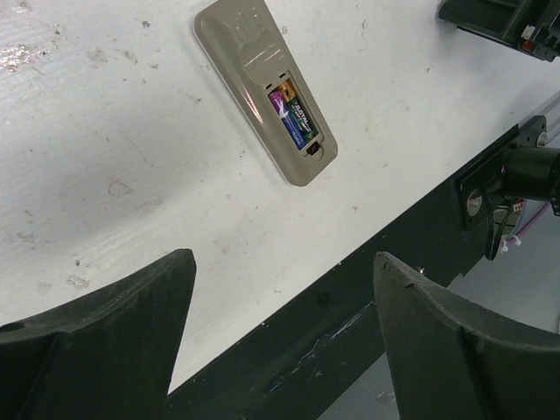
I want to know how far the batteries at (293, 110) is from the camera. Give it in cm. 26.0
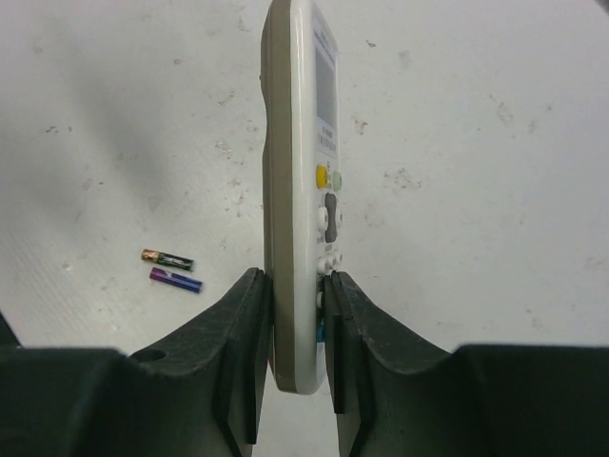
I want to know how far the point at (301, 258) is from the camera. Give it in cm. 12.8
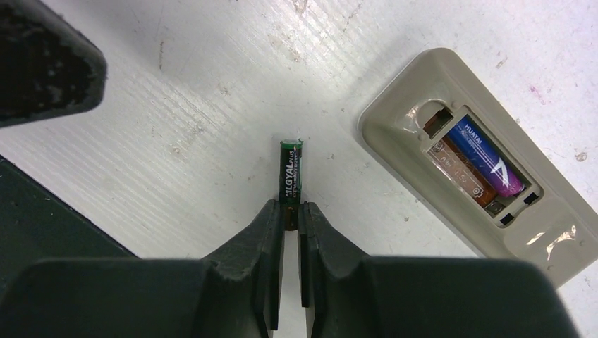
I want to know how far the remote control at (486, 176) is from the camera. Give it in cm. 12.9
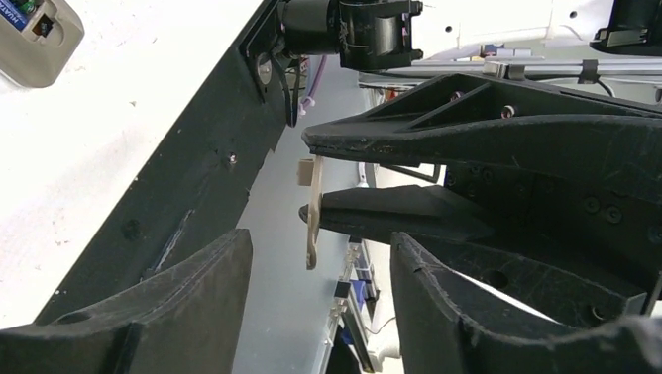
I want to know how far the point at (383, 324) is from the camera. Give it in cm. 102.1
